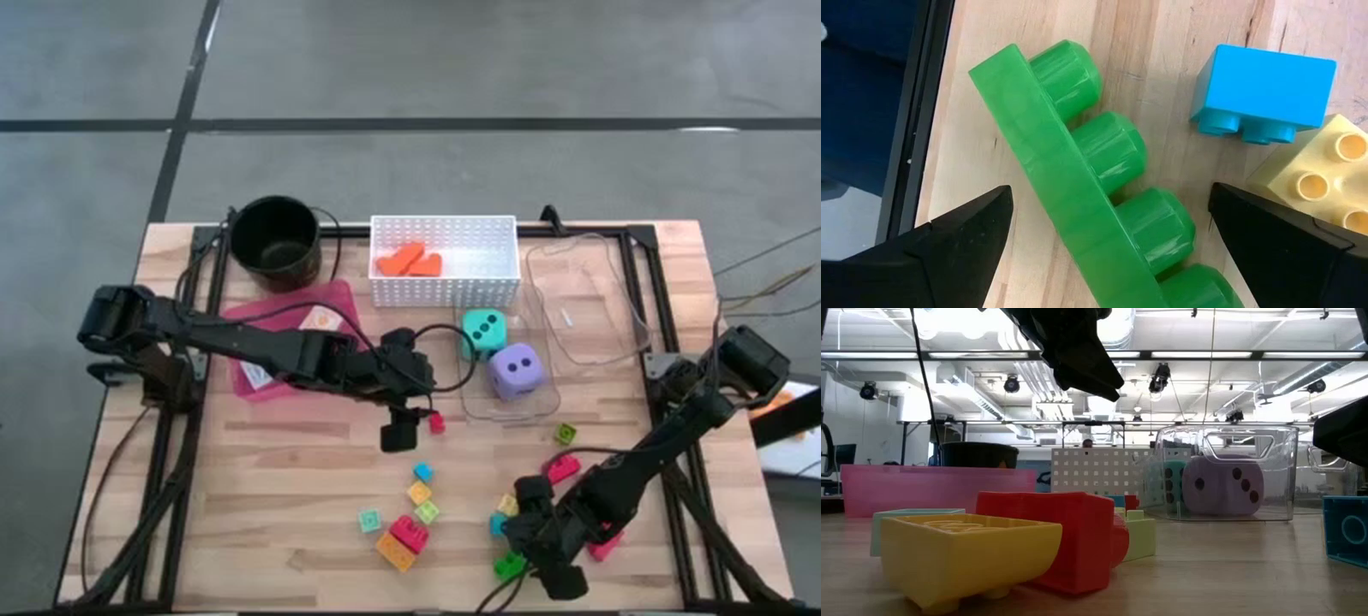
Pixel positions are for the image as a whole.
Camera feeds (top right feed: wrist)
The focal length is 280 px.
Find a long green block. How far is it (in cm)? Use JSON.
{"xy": [1094, 197], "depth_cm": 8.1}
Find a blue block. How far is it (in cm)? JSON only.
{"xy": [1261, 95], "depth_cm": 7.4}
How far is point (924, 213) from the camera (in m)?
0.127
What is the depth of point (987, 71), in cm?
8.6
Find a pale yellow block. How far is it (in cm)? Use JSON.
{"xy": [1317, 172], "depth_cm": 8.1}
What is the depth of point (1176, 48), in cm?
10.8
